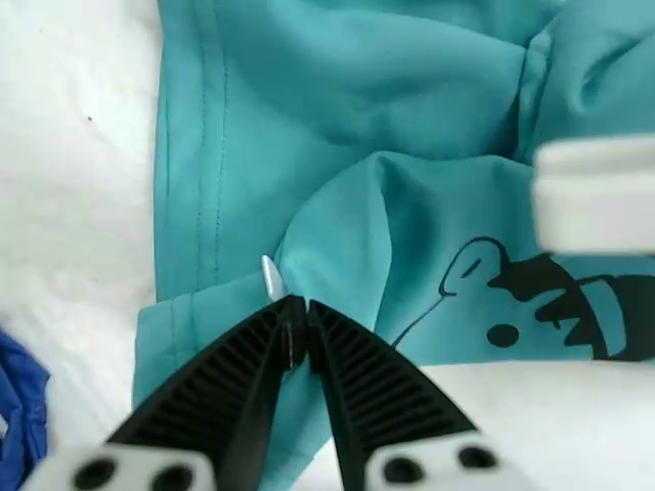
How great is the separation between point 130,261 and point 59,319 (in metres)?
0.04

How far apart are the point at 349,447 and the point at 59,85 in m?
0.16

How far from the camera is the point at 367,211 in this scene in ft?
0.50

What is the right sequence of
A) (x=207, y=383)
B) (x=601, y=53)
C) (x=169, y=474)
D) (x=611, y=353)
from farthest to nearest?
(x=611, y=353)
(x=601, y=53)
(x=207, y=383)
(x=169, y=474)

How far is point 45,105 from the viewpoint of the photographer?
16.5cm

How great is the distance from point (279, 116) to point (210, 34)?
0.03m

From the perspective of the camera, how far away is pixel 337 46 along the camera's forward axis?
5.79 inches

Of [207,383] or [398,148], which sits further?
[398,148]

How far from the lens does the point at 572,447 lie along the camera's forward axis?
0.21 m

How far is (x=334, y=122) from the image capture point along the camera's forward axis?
0.16m

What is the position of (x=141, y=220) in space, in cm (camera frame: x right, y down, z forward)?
(-7.2, -0.9, 18.0)

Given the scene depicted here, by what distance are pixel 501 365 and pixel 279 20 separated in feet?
0.53

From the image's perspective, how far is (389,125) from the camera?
0.16 m

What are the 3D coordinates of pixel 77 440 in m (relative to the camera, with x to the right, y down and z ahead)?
(-0.120, 0.094, 0.222)

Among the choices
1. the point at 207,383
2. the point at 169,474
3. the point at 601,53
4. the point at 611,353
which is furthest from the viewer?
the point at 611,353

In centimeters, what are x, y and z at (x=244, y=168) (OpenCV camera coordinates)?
(-3.1, -2.8, 17.1)

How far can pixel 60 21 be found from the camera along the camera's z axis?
0.15m

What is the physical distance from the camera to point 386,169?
0.509 feet

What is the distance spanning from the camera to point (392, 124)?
0.514ft

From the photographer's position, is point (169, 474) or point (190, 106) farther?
point (190, 106)

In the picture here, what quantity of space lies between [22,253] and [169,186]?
70mm

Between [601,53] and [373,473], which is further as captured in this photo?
[601,53]

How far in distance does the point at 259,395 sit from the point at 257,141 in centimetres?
9.9
